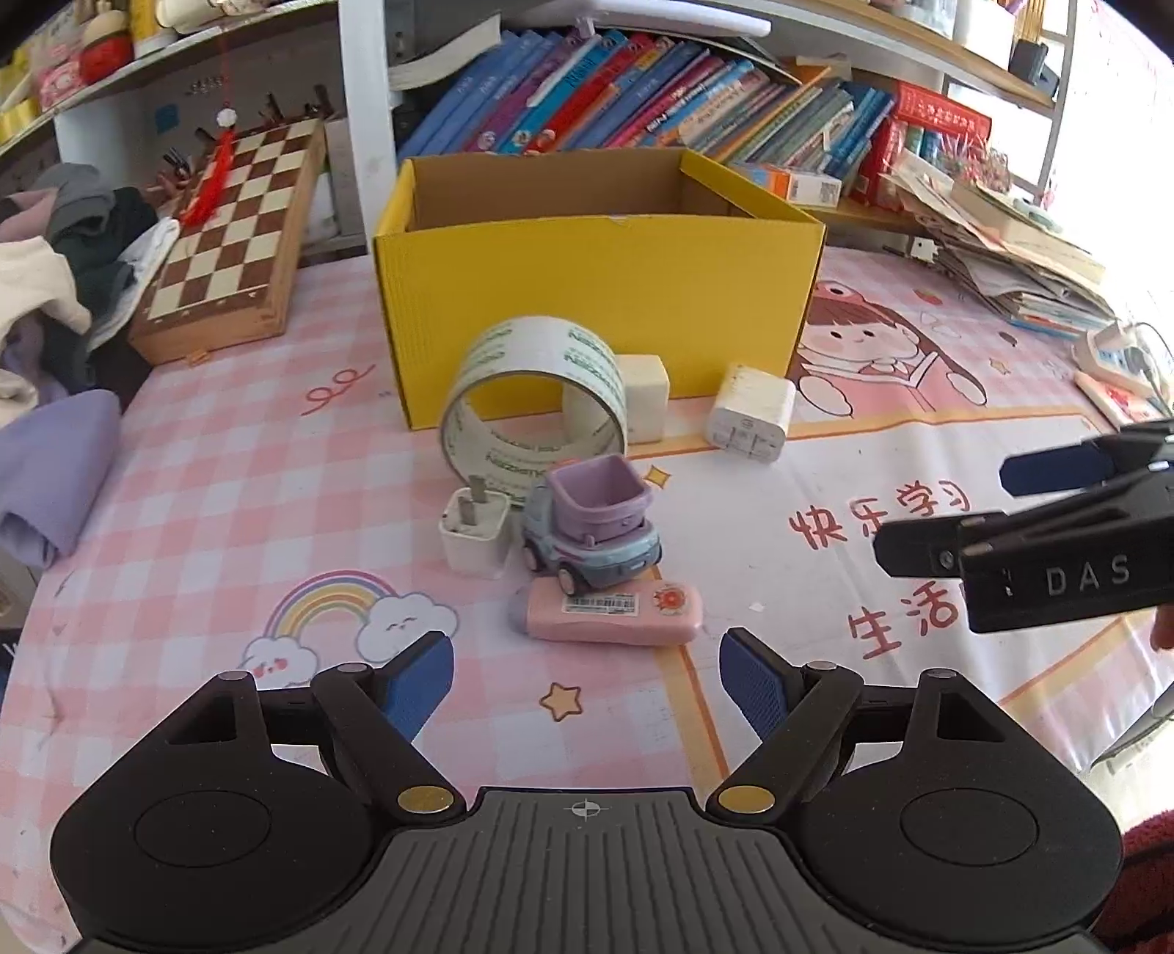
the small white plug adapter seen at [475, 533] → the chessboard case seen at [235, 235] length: 39.0 cm.
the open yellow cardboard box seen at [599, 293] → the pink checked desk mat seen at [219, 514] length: 24.0 cm.
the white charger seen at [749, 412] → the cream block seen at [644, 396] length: 5.8 cm.
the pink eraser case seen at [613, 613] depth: 20.8 cm.
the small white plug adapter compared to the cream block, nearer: The small white plug adapter.
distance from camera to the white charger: 28.3 cm.
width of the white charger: 4.3 cm.
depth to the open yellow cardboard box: 26.5 cm.
